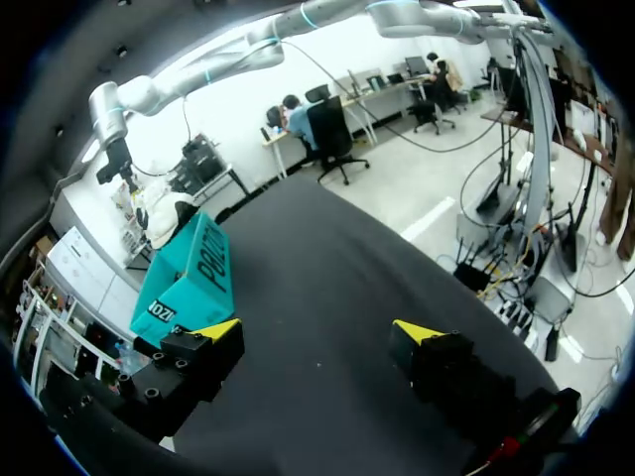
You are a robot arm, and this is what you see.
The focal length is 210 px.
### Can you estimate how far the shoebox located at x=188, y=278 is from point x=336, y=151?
Around 2.09 m.

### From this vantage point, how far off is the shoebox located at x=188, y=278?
Around 0.36 m.

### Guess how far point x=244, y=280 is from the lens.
Around 0.53 m.

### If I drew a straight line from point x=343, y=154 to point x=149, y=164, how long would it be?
Around 2.83 m.

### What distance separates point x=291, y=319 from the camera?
Around 0.38 m.

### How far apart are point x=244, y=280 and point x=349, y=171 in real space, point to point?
Around 2.27 m.

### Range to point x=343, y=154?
Around 2.15 m.

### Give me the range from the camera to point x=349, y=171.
Around 2.49 m.

